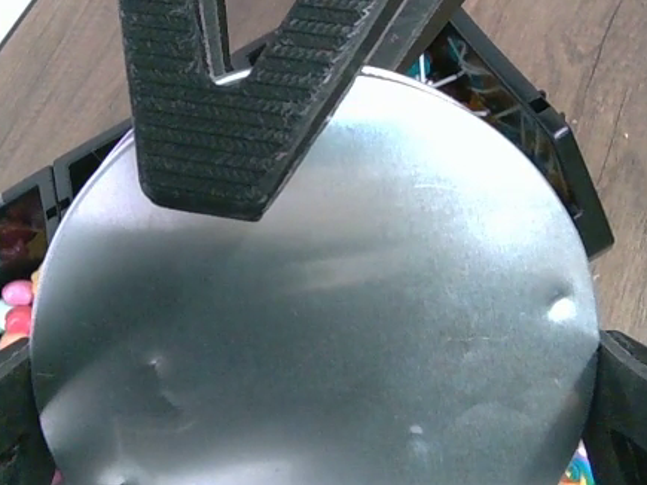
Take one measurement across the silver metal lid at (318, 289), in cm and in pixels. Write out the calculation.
Actual size ≈ 7.6 cm
Edges: (40, 289), (591, 289)
Apparent size = 591 - 40 = 551 px
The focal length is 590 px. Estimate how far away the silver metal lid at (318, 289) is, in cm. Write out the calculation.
Distance = focal length * actual size / apparent size = 590 * 7.6 / 551 = 8.1 cm
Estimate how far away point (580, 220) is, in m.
0.26
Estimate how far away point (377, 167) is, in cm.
7.6
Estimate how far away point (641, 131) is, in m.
0.32
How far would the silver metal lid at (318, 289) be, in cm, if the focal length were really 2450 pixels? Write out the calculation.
Distance = focal length * actual size / apparent size = 2450 * 7.6 / 551 = 33.8 cm
